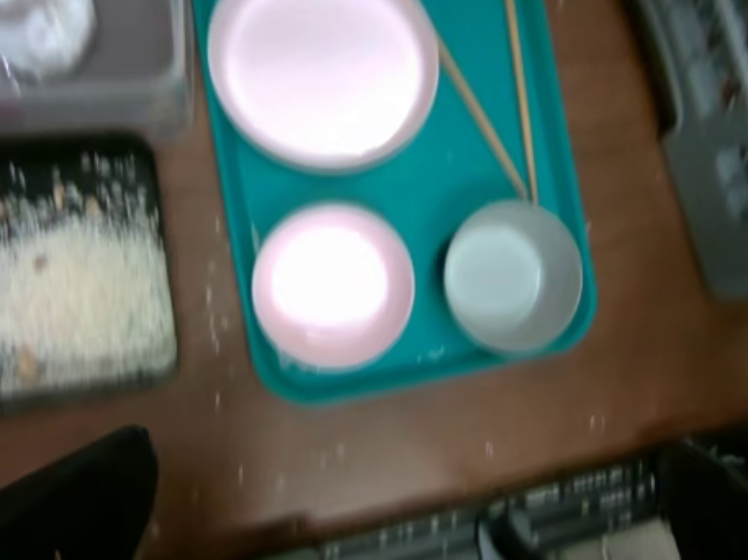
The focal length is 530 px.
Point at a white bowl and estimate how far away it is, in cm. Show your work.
Position in the image: (321, 38)
Edges: (211, 72), (437, 72)
Span in pixels = 437 - 211 = 226 px
True span ≈ 18.4 cm
Distance from the camera = focal length · true span / span in pixels = 530 · 18.4 / 226 = 43.2 cm
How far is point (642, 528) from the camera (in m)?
0.480
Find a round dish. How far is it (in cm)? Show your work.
Position in the image: (333, 284)
Edges: (297, 358), (371, 212)
Span in pixels = √((371 - 297)² + (358 - 212)²) = 164 px
True span ≈ 12.1 cm
Distance from the camera = focal length · true span / span in pixels = 530 · 12.1 / 164 = 39.1 cm
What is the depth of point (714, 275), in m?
0.513
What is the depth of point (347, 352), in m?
0.406
